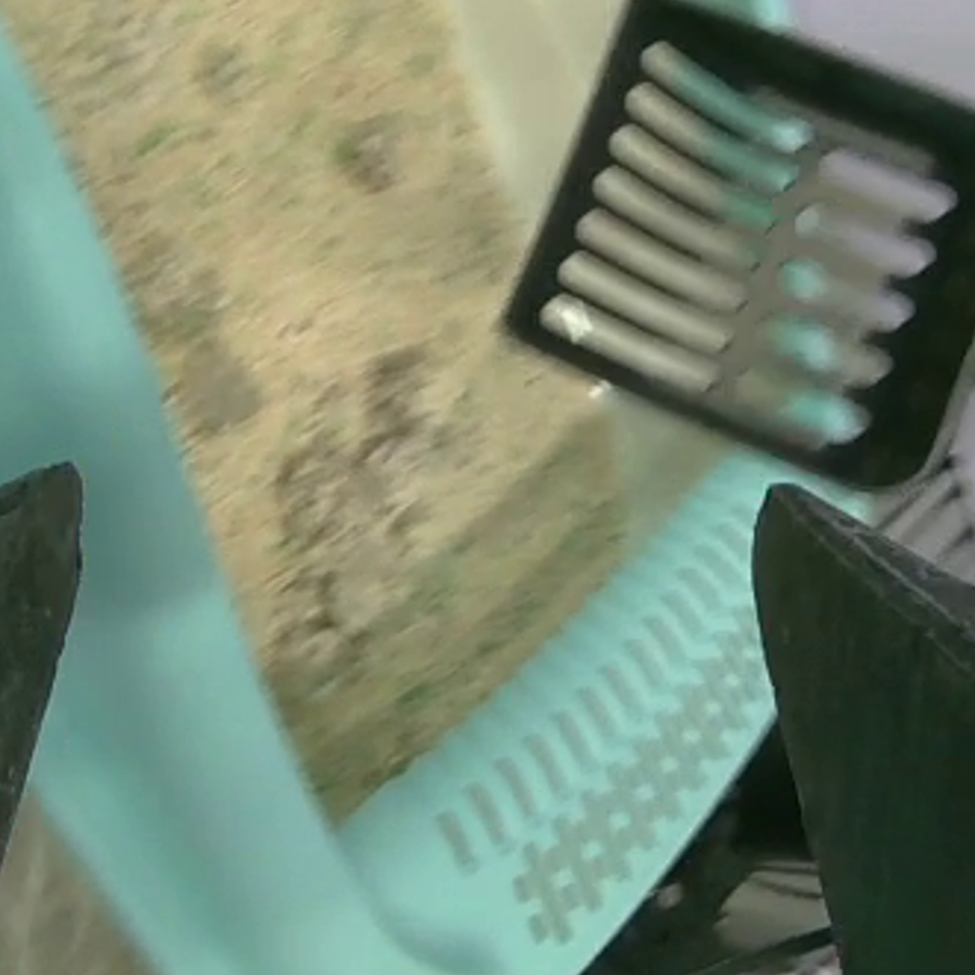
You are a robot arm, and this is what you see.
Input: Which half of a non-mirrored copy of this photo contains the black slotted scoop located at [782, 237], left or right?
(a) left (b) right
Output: b
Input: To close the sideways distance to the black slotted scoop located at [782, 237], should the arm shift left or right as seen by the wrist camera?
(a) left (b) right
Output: b
